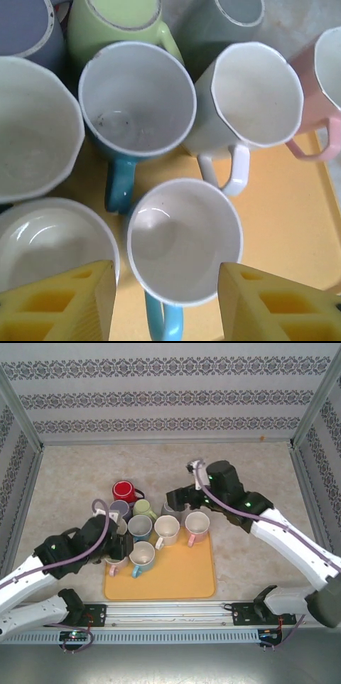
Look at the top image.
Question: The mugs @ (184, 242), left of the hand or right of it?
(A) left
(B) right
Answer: (B)

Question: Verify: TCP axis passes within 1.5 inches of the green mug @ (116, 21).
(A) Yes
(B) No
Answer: (B)

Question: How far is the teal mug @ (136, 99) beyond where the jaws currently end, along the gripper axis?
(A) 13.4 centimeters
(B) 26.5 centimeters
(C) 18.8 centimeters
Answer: (C)

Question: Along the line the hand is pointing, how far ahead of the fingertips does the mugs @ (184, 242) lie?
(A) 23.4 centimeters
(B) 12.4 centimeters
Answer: (B)

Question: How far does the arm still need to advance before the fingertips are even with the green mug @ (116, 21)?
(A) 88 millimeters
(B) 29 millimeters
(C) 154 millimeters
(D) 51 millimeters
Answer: (C)

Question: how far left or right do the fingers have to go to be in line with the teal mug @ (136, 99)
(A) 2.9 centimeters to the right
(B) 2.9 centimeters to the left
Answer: (B)

